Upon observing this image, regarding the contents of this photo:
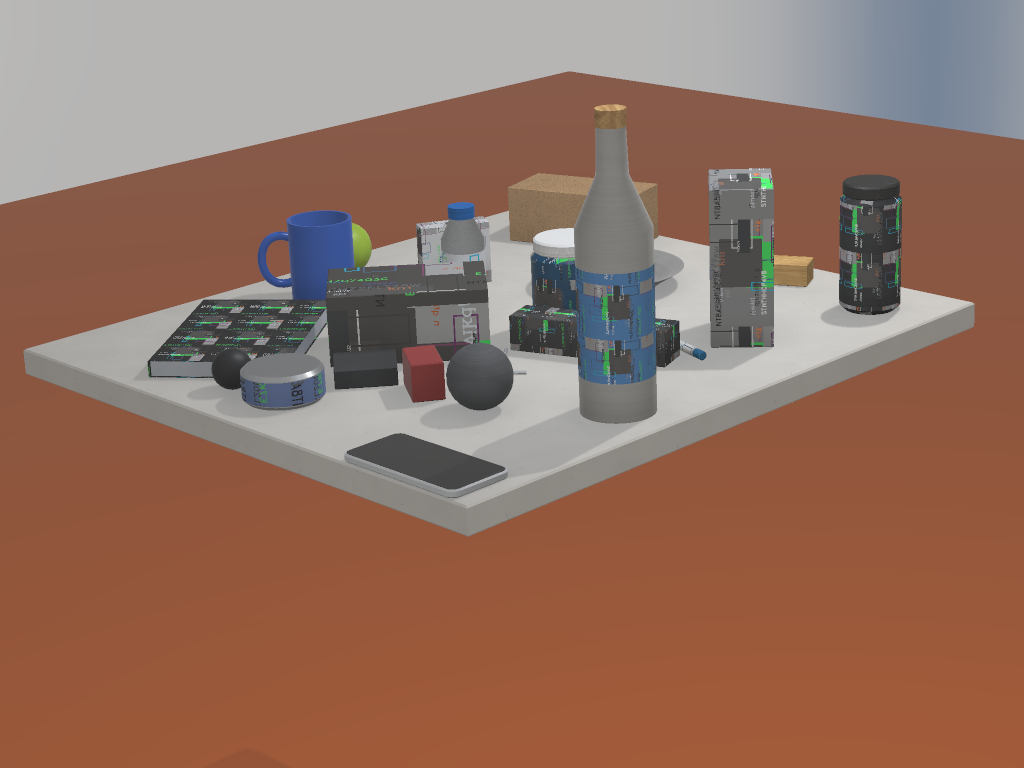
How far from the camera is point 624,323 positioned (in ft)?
6.862

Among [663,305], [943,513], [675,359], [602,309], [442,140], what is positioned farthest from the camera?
[442,140]

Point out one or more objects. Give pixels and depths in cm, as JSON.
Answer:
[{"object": "book", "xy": [238, 331], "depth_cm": 239.3}, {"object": "phone", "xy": [426, 465], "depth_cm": 201.6}]

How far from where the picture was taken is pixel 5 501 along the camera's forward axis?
456.1 cm

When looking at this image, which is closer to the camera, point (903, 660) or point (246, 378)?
point (246, 378)

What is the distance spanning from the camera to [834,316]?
2.419 m

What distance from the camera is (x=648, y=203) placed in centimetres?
272.0

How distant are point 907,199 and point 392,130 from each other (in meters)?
2.034

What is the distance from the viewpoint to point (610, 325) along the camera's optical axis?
6.865 ft

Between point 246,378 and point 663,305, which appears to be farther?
point 663,305

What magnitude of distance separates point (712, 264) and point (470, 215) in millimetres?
299

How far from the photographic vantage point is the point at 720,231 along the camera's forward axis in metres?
2.290

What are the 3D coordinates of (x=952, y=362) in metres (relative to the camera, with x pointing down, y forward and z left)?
(-0.050, 5.152, -1.030)

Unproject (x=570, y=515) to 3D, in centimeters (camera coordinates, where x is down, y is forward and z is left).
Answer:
(26.0, 436.4, -11.6)

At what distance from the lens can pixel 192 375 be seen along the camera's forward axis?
231.0cm

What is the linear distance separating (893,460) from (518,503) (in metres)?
2.705

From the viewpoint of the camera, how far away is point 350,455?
2.049 meters

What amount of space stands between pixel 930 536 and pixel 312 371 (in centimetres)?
224.4
